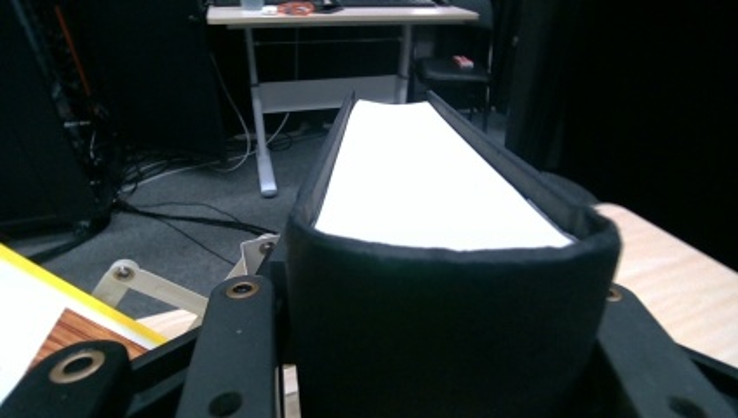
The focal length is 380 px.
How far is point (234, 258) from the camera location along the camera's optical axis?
134.0 cm

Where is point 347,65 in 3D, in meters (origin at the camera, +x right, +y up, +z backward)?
(-0.095, 0.713, -1.876)

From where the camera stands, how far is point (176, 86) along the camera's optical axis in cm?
155.1

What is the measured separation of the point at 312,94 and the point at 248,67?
0.321 metres

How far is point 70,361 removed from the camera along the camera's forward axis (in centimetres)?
6.1

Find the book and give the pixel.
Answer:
(436, 173)

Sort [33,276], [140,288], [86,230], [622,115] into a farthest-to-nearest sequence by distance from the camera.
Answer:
[86,230] > [622,115] > [140,288] > [33,276]

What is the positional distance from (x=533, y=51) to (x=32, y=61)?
1.616m

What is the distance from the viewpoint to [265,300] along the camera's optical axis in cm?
7.6

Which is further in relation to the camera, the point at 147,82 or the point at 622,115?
the point at 147,82

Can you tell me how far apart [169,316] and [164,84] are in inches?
59.30

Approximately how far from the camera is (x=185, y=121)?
1.639 metres

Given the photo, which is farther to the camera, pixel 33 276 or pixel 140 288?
pixel 140 288

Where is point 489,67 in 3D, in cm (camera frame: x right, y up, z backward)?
(69.9, 80.0, -212.5)

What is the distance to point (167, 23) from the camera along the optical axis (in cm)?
141.0

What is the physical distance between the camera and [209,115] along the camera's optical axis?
1599 mm

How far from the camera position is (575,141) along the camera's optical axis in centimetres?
147.0

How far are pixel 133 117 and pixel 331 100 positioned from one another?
91.5 centimetres
